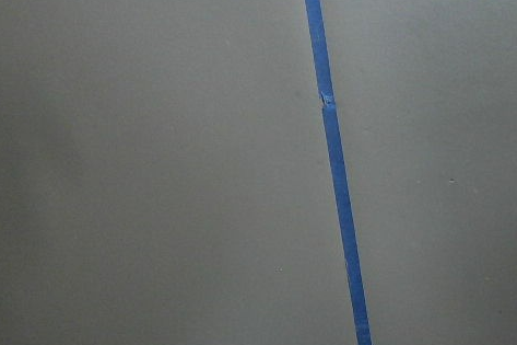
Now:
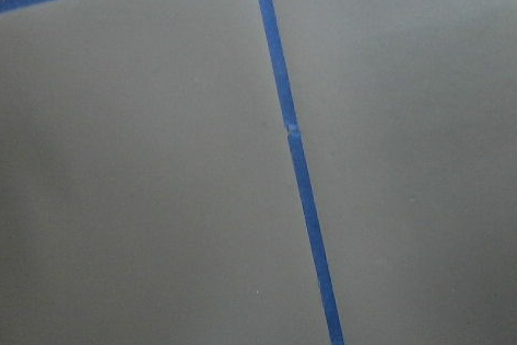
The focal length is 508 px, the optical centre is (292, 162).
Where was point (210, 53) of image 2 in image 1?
[243, 14]
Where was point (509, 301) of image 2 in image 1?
out of view
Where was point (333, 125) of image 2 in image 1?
[372, 99]
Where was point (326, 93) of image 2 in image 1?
[365, 64]
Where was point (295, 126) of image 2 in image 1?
[331, 97]
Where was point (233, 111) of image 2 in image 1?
[265, 78]
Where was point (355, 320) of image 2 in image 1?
[382, 304]
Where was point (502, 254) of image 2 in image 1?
out of view
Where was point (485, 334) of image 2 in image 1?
[516, 324]
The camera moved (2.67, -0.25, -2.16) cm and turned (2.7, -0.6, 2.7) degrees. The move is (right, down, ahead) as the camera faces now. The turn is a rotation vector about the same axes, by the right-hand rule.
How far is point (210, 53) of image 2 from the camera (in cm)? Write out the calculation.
In image 1: (243, 14)
Lens distortion: small
Corrected for the turn = (243, 14) rotated by (-2.7, 0.6, -2.7) degrees = (243, 42)
Disparity in x = 243 − 210 = 33 px
Pixels from centre = 243 − 292 = -49 px
Depth = (focal length × move right − pixels from centre × move ahead) / disparity = (508 × 2.67 − (-49) × (-2.16)) / 33 = (1356.36 − 105.84) / 33 = 1250.52 / 33 = 37.9 cm
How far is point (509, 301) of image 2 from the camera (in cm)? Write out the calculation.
In image 1: out of view, so can't triangulate
Depth ≈ 38.1 cm
